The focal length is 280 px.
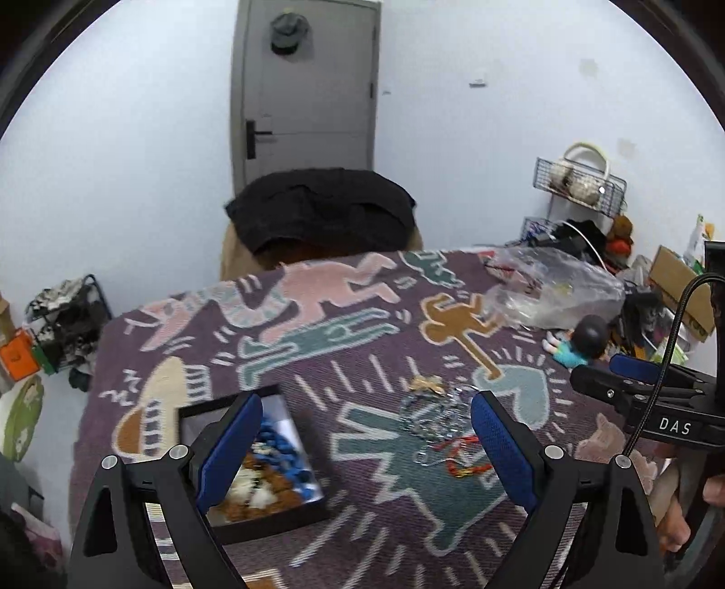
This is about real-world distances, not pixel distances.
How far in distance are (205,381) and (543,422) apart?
1.330ft

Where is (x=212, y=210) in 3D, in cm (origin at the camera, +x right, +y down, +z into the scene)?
(-86.7, -59.7, 133.5)

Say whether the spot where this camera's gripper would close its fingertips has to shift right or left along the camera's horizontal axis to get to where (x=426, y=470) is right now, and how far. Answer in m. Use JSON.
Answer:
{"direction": "right", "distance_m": 0.057}

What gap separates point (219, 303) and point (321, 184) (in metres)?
0.403

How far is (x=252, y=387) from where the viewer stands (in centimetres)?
29.6

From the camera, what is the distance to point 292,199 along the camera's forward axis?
0.593 m

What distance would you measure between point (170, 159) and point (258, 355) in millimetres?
1451

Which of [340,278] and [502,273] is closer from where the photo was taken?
[340,278]

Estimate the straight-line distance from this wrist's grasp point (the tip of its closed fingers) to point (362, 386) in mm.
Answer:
183

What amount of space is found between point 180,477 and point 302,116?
170.9cm

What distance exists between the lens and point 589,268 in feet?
1.197

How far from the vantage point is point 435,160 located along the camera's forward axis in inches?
45.62

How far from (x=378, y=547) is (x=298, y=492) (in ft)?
0.263

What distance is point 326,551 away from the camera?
160 millimetres

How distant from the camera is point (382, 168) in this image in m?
1.566

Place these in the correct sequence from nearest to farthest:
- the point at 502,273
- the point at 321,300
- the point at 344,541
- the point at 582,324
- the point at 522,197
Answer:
the point at 344,541 < the point at 582,324 < the point at 321,300 < the point at 502,273 < the point at 522,197

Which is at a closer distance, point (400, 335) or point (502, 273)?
point (400, 335)

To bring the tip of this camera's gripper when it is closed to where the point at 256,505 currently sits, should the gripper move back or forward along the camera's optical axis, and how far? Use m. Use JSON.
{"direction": "forward", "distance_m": 0.038}

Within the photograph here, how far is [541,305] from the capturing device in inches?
14.08

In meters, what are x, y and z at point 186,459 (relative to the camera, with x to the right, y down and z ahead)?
(-0.055, 0.044, 0.064)

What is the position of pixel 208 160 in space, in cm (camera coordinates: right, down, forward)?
(-84.8, -83.8, 116.4)

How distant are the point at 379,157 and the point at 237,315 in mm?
1541

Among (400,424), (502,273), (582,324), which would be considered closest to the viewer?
(400,424)

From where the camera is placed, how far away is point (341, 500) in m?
0.200

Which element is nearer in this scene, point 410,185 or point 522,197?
point 522,197

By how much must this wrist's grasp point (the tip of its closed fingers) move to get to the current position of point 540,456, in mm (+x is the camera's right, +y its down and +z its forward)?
(52, 7, -68)

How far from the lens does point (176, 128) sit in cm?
96.6
